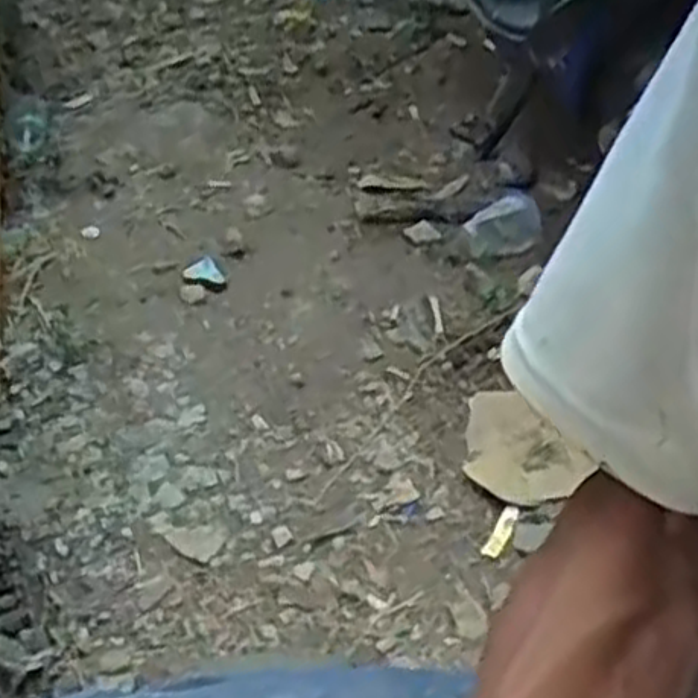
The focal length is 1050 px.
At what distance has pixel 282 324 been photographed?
120.7 cm

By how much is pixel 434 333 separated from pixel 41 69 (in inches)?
36.35

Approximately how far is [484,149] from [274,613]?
0.81 m

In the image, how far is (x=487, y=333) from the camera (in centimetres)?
120.7

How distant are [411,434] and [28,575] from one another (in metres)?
0.40

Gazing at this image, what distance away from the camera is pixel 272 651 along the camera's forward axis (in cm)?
88.8

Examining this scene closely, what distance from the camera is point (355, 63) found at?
5.687 feet

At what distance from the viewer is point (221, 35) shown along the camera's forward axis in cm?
180.8

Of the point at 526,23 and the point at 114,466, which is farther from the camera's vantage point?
the point at 526,23

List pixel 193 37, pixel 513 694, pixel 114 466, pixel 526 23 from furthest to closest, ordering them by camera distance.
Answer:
pixel 193 37
pixel 526 23
pixel 114 466
pixel 513 694

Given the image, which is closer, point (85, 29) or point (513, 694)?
point (513, 694)

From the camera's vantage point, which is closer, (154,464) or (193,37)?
(154,464)

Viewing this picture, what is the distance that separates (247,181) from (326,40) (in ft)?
1.57

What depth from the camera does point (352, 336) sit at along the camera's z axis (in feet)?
3.96

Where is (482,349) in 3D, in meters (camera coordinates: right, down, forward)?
(0.146, 0.000, 1.180)

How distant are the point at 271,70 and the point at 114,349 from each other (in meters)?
0.71

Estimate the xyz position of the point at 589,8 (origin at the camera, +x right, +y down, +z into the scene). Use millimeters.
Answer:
(229, -327, 1032)

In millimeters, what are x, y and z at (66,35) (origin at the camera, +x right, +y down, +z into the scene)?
(-501, -557, 1831)

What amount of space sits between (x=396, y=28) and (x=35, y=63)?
2.028ft

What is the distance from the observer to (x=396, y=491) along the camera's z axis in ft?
3.35

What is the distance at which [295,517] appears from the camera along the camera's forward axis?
3.269 ft

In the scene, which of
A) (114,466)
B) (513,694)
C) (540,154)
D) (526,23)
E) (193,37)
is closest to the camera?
(513,694)

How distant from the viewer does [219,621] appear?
90.8 centimetres
